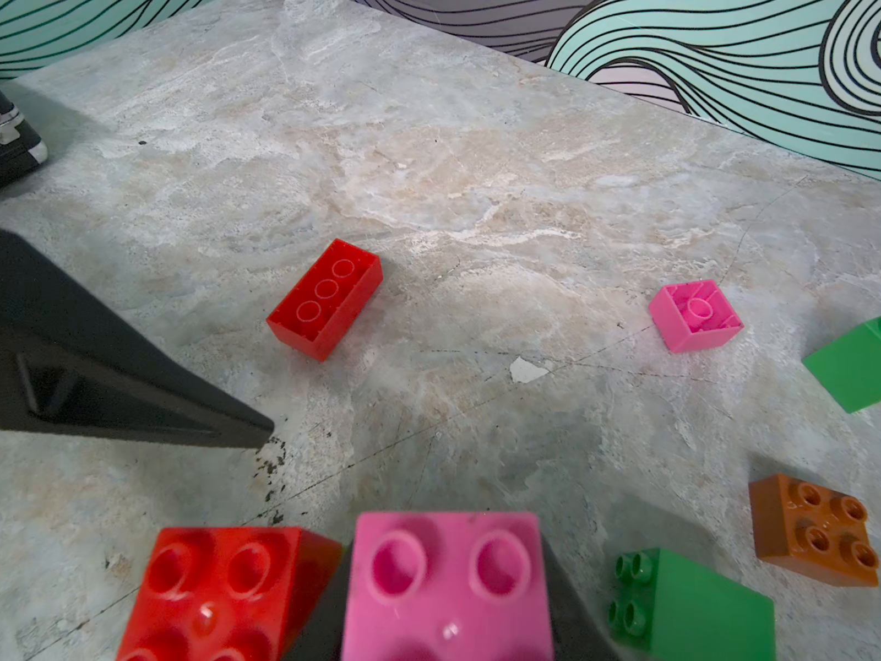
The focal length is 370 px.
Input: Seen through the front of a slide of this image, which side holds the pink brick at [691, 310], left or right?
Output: Right
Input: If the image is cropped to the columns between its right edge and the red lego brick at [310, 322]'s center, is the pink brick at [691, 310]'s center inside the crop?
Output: Yes
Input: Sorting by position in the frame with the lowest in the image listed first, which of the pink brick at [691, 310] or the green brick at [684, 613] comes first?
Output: The green brick
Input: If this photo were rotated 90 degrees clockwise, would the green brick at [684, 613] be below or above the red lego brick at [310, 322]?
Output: Below
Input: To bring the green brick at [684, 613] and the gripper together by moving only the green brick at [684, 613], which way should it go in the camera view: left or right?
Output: Left
